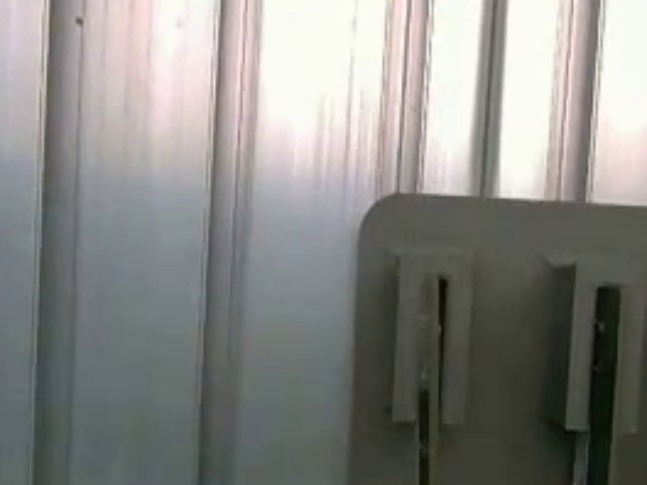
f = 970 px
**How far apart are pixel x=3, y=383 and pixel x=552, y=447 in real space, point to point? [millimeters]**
Close to 132 mm.

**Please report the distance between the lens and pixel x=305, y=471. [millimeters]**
Close to 226 mm.

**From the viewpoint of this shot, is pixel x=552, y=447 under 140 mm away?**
No.

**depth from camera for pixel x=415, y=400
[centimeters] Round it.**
Estimated at 20 cm.

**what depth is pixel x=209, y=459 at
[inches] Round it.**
Its depth is about 9 in.

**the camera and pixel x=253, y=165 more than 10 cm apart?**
Yes.

